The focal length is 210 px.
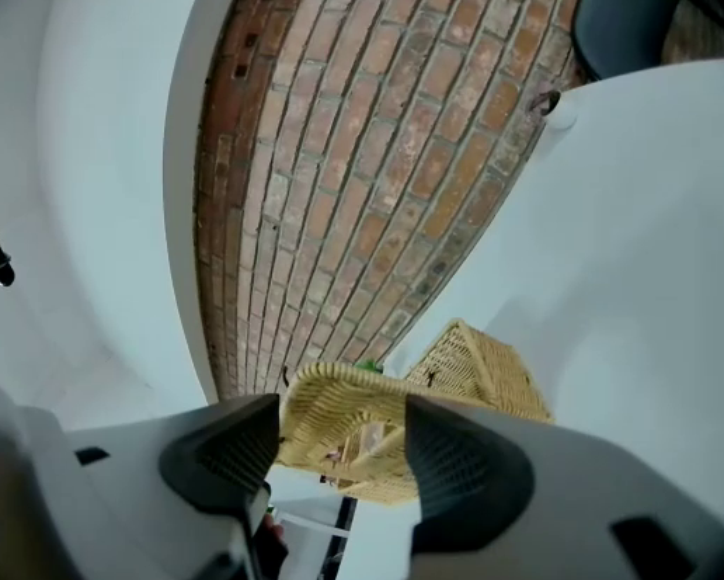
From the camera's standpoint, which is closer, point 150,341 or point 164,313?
point 164,313

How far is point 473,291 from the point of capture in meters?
0.374

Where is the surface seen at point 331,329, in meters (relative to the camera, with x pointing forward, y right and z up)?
(0.625, -0.090, -0.119)

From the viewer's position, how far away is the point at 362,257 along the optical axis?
486 mm

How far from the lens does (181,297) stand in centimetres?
52.6

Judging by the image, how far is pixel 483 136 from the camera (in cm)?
31.4

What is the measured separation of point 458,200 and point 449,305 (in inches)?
8.43

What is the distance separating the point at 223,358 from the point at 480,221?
1.150m

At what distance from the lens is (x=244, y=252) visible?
21.15 inches

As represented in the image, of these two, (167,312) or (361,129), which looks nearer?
(361,129)

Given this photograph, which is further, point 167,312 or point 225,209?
point 167,312

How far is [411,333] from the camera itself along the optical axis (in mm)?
556

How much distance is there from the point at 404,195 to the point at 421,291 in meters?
0.223

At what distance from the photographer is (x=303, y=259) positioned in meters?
0.516

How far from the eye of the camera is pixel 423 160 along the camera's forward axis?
0.359 metres

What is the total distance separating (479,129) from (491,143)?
1.36 inches

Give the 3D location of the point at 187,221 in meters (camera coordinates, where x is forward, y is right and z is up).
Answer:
(0.438, -0.457, 0.185)

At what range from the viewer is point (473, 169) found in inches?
13.73

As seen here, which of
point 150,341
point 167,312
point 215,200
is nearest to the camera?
point 215,200

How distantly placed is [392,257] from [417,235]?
0.075 meters

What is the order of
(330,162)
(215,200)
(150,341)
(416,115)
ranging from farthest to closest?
(150,341) > (215,200) > (330,162) > (416,115)

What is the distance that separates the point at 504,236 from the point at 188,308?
0.886m

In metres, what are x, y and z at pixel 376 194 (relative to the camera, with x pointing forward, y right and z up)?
(0.407, 0.032, 0.192)
